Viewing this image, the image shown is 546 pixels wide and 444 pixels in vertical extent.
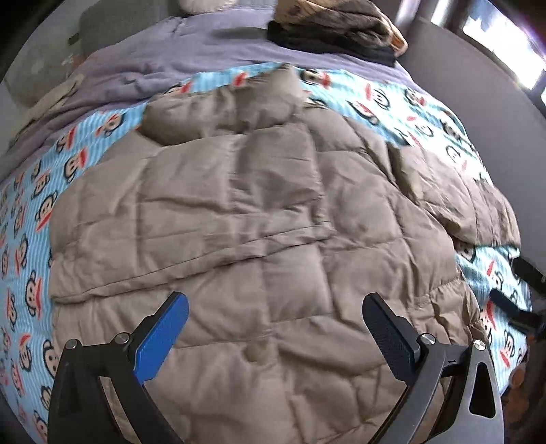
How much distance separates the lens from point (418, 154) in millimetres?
275

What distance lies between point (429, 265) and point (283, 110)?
26.2 cm

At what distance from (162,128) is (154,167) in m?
0.076

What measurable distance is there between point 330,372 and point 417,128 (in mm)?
468

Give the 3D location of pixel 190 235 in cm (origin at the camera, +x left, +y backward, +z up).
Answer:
(7.3, -17.5, -0.2)

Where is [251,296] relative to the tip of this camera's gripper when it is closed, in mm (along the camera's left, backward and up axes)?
(19, -44, -20)

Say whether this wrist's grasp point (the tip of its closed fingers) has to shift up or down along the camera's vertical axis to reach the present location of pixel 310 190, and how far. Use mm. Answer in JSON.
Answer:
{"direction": "up", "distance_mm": 78}

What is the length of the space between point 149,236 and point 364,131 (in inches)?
12.21

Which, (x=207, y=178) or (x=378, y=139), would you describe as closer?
(x=207, y=178)

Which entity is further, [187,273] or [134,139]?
[134,139]

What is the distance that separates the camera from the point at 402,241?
20.0 cm

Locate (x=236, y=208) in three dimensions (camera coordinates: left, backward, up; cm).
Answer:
(3.4, -18.9, 2.2)

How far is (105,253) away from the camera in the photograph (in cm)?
16.4

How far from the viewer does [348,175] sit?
0.230m

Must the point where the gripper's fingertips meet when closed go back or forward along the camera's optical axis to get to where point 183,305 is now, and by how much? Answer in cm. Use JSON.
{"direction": "back", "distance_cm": 3.1}

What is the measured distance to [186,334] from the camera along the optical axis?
159mm

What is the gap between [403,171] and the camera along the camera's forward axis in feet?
0.799

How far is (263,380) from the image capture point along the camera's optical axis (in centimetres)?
14.0

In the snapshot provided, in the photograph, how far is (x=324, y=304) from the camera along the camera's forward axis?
17.7 cm

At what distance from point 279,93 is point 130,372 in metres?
0.305

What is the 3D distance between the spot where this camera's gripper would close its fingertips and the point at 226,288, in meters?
0.063

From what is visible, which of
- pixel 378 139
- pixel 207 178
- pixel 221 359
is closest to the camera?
pixel 221 359

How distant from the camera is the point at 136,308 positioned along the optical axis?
0.537 ft

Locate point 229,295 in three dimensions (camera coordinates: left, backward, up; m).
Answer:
(0.039, -0.173, -0.053)

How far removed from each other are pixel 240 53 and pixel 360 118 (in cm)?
39.6

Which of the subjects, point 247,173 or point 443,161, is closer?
point 247,173

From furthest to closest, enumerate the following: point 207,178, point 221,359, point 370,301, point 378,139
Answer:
point 378,139
point 207,178
point 221,359
point 370,301
